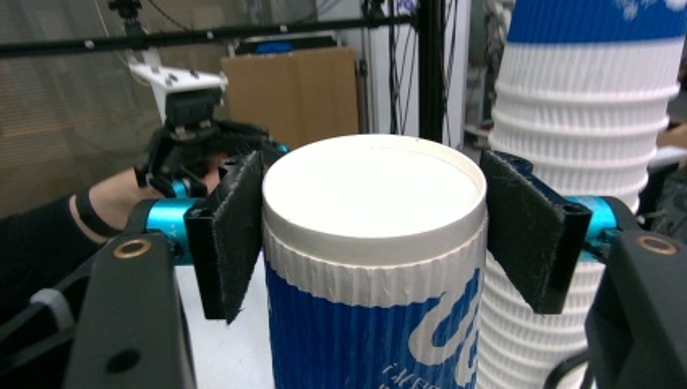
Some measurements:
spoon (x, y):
Can't see any spoon
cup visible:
Yes
